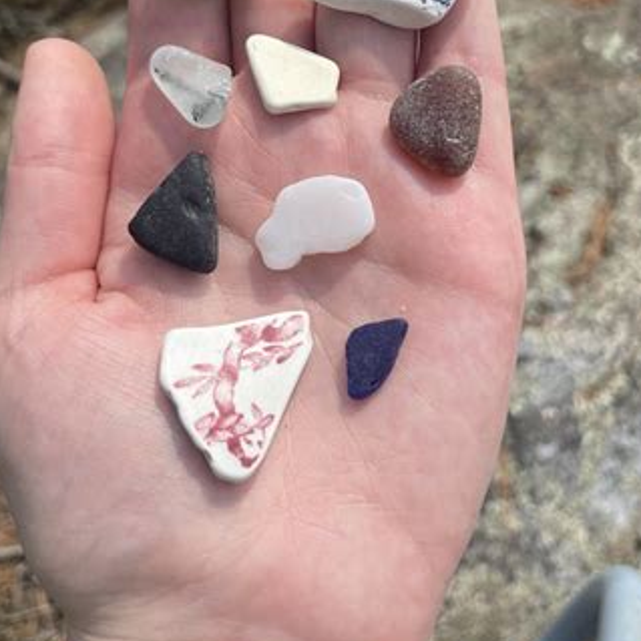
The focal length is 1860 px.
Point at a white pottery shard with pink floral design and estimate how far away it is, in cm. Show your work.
Pixel: (236, 384)
Endpoints: (203, 457), (266, 314)
Apparent size = sqrt((266 - 203)**2 + (457 - 314)**2) = 156 px
Real size ~ 2.8 cm
Depth = focal length * real size / apparent size = 1860 * 2.8 / 156 = 33.4 cm
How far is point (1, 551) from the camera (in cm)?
41.8
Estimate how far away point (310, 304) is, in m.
0.347
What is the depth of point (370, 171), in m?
0.355
